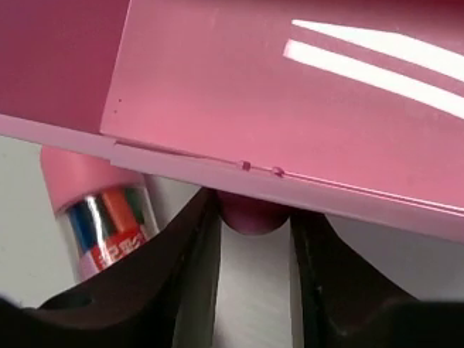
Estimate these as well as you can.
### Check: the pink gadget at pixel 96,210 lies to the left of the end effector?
yes

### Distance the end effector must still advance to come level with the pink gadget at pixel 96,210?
~4.5 centimeters

